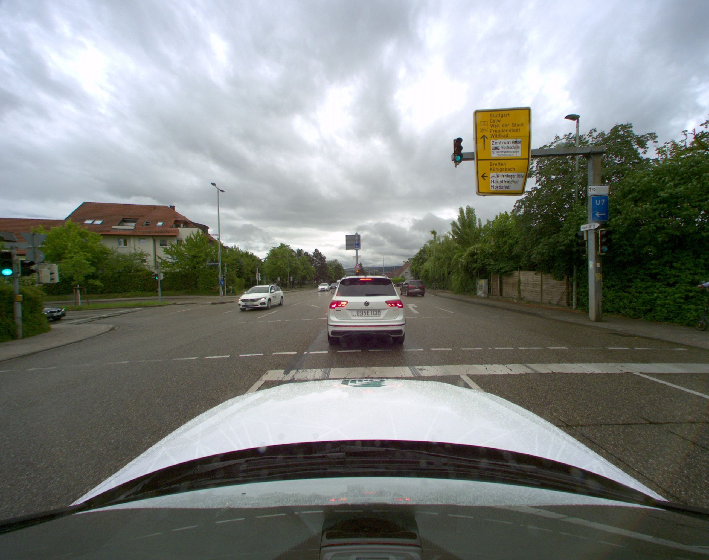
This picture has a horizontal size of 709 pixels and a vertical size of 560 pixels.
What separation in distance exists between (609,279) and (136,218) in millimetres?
54789

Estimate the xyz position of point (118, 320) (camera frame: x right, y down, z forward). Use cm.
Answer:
(-1397, 242, 1537)

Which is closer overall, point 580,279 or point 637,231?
point 637,231

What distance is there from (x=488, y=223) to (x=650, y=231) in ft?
46.4

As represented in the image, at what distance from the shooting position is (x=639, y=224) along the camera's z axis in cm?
886

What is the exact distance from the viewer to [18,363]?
19.8 feet

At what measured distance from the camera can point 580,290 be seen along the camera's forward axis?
11.9 meters

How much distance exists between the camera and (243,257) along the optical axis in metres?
56.2

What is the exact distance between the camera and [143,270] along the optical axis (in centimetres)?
3515

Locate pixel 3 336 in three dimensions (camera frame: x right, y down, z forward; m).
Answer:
(-11.28, 1.81, 8.40)

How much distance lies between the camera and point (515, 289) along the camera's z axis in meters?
17.3

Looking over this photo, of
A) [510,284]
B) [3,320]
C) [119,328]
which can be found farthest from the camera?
[510,284]

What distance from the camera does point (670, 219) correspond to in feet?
24.8

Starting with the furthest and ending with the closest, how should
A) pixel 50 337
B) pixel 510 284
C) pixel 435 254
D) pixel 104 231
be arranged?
pixel 104 231, pixel 435 254, pixel 510 284, pixel 50 337

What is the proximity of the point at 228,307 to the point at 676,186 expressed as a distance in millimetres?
22531

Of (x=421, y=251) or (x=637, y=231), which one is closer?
(x=637, y=231)

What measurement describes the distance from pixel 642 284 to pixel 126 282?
46.0 metres

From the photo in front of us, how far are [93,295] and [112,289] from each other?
2067 mm

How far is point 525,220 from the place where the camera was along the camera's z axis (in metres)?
14.6

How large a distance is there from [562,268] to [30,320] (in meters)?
21.8

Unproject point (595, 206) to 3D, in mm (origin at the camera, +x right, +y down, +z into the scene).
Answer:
(8503, -2546, 9552)

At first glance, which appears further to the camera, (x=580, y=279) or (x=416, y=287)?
(x=416, y=287)

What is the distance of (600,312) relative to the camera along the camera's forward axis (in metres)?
11.0
